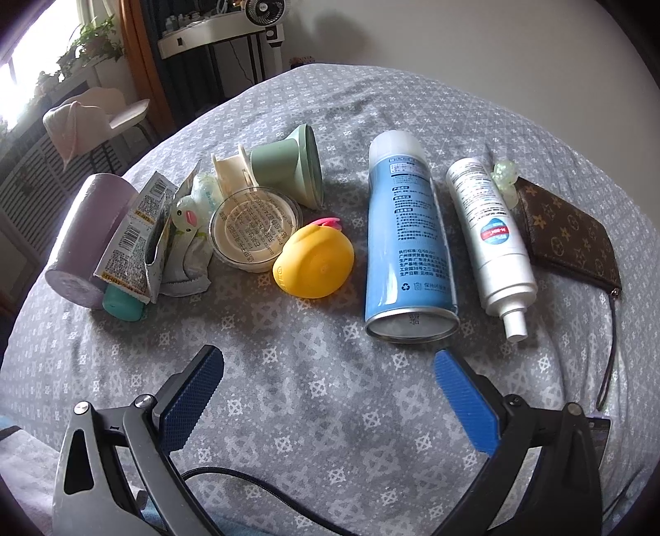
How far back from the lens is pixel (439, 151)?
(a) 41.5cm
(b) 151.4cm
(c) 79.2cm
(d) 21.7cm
(d) 21.7cm
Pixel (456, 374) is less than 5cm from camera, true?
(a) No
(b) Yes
(a) No
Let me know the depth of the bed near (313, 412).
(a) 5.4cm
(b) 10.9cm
(b) 10.9cm
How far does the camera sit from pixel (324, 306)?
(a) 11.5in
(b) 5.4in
(b) 5.4in
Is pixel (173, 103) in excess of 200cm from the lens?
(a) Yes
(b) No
(b) No
